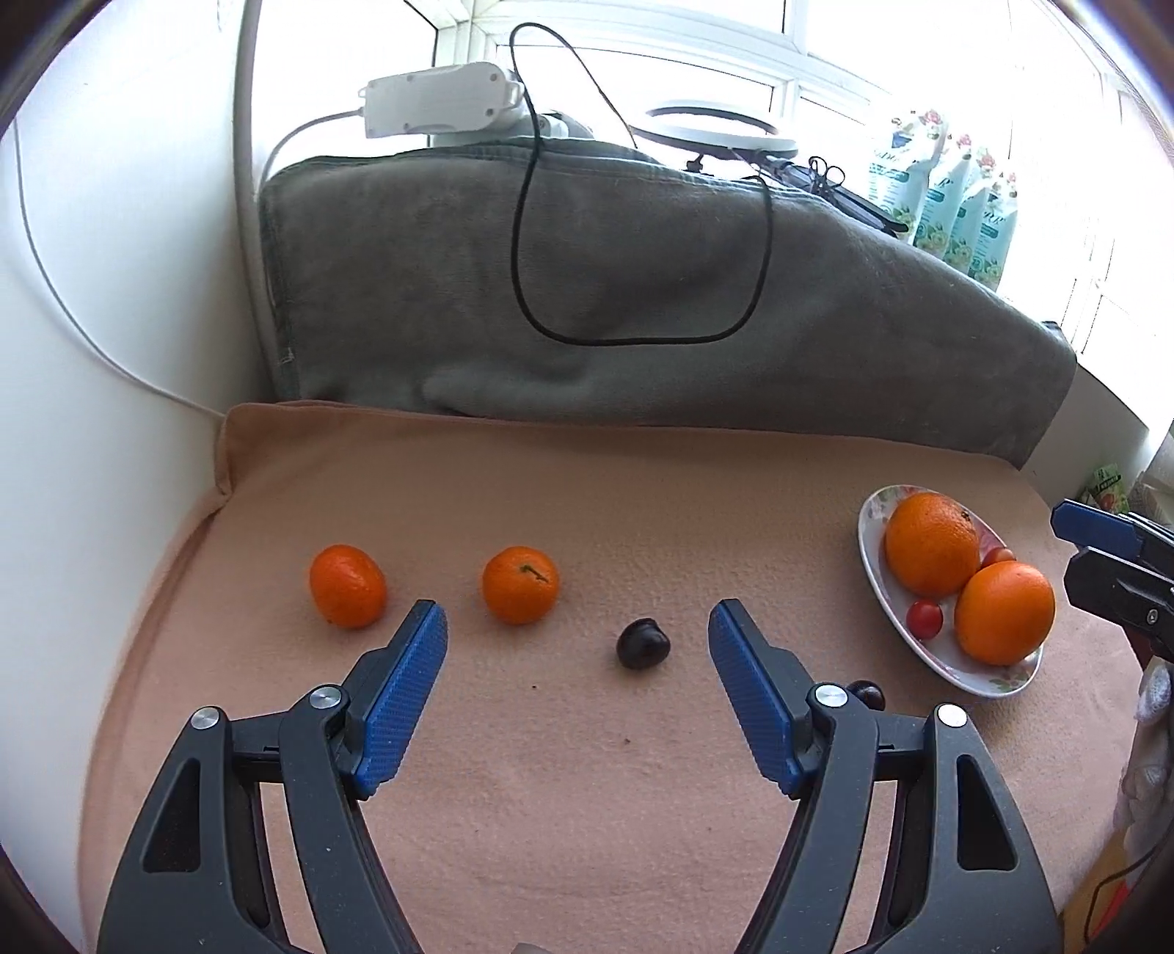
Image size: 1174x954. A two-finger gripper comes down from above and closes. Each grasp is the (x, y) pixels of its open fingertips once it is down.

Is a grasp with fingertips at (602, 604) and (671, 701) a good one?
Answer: Yes

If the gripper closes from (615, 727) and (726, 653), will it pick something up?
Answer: No

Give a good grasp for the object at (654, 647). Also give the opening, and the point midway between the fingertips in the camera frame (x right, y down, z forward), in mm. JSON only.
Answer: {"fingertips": [[597, 630], [687, 667]], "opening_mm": 46, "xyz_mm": [30, 76, 201]}

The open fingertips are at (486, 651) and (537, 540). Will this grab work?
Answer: Yes

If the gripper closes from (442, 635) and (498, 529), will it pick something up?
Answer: No

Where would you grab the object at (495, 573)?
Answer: [[462, 594], [578, 593]]

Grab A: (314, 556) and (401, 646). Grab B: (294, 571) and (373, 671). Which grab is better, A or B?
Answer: A

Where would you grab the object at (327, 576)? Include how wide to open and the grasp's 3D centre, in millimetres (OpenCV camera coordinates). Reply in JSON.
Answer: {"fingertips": [[304, 622], [402, 572]], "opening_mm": 59, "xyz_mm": [-112, 54, 199]}

